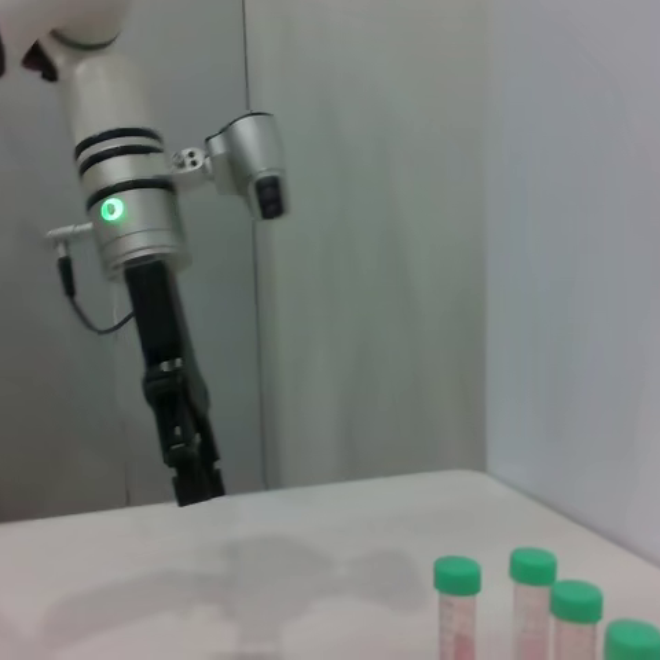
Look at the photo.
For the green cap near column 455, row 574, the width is 2.1 centimetres.
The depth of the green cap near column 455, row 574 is 38.3 centimetres.
